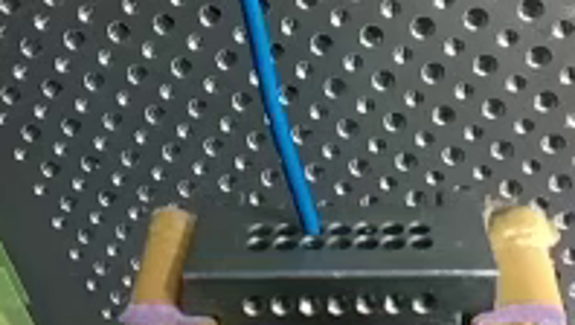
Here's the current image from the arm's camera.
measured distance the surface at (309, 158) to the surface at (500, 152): 3.1 in
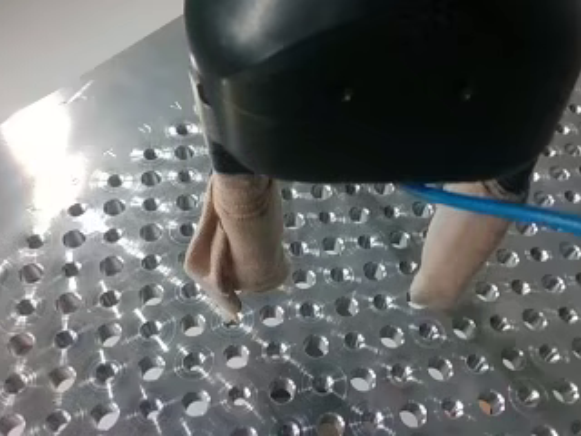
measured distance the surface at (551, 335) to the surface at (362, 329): 2.8 in
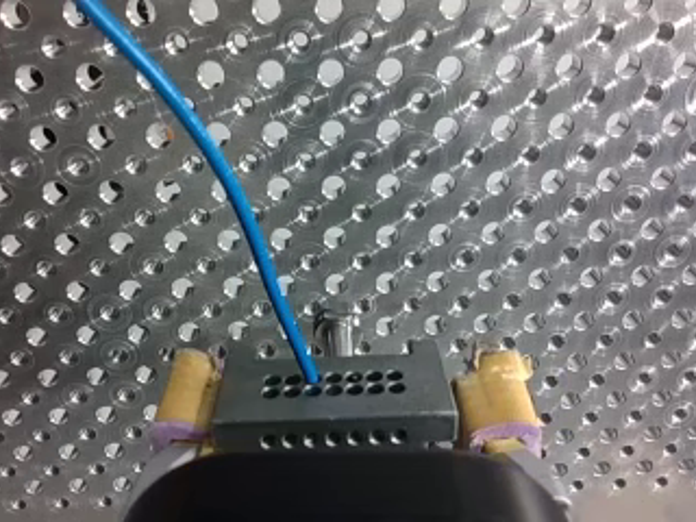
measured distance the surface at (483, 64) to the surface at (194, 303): 5.5 in
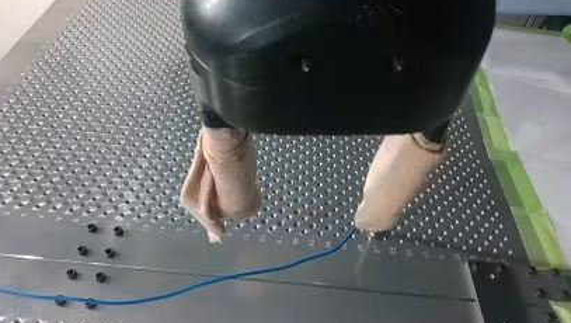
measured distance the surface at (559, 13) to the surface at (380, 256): 32.4 in
